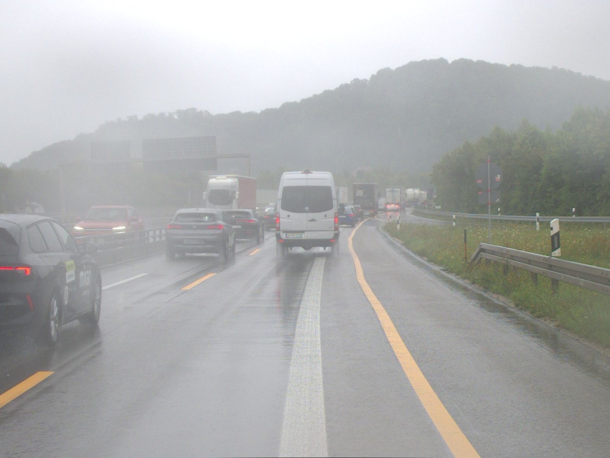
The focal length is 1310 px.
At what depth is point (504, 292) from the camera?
78.1 ft

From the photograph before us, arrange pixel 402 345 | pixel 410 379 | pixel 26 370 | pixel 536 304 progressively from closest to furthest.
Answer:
pixel 410 379, pixel 26 370, pixel 402 345, pixel 536 304

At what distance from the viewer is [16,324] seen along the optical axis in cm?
1285

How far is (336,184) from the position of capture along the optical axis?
129 ft

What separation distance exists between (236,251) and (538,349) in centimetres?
2412

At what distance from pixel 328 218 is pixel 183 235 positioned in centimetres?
453

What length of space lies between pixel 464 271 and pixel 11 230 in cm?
1952

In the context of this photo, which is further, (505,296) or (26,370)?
(505,296)

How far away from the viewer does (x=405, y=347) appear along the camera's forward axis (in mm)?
14281

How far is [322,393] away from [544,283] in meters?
9.77

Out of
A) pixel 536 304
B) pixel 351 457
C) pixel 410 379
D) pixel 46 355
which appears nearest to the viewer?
pixel 351 457

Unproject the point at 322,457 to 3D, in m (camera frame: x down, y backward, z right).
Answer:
(1.38, -7.97, 0.11)

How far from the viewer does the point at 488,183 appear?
1367 inches

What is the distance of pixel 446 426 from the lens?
9060 millimetres

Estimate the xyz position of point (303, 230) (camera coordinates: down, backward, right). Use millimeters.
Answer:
(56, -39286, -56)

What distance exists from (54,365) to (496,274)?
13447 mm

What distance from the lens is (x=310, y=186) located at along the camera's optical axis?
39638mm

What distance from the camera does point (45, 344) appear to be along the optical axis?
12.9 metres

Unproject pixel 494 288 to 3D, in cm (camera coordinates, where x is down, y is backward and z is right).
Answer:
(112, -2486, 361)

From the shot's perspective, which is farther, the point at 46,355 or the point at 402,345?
the point at 402,345

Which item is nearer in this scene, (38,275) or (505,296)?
(38,275)

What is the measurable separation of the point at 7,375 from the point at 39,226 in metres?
1.49

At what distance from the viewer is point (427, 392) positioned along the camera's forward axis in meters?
10.9
